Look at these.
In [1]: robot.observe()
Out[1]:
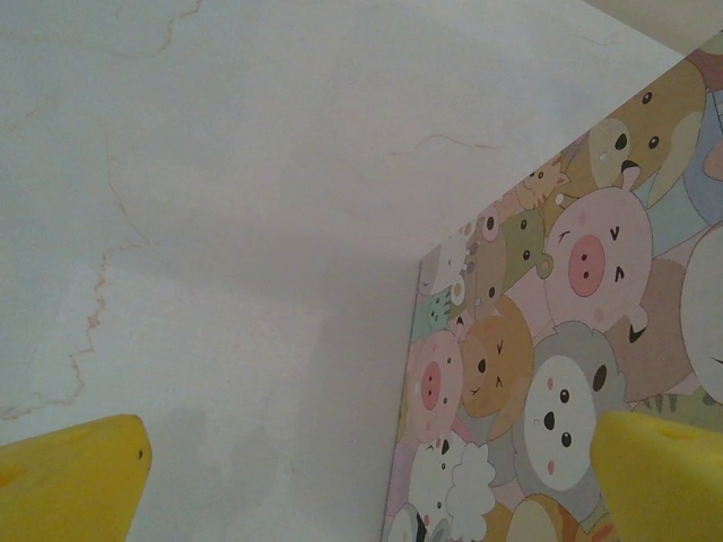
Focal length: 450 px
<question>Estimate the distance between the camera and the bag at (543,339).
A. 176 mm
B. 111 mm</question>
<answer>A</answer>
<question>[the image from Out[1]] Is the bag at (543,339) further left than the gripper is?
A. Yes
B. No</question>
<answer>B</answer>
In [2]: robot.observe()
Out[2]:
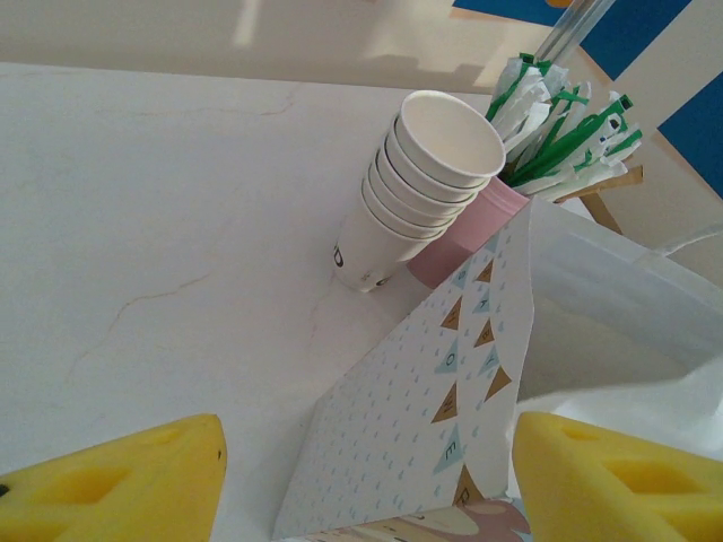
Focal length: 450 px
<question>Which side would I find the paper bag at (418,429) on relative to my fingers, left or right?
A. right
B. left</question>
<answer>A</answer>
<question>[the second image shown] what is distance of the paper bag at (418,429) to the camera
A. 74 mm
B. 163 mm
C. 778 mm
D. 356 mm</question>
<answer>B</answer>
